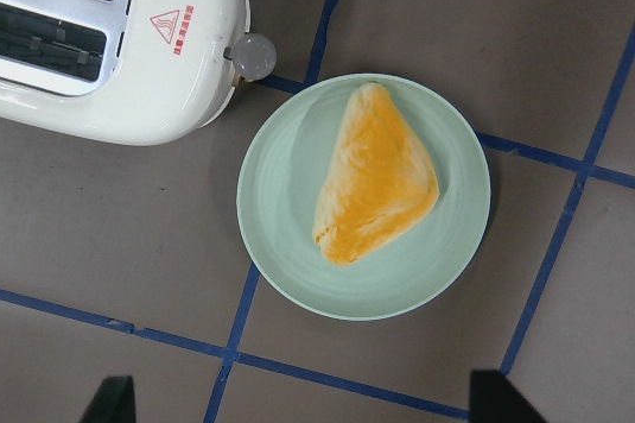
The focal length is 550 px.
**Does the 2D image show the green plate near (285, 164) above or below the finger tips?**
above

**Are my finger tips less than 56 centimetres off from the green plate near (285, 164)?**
yep

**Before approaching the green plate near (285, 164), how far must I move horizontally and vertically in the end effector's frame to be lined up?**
1.0 centimetres right, then 4.9 centimetres up

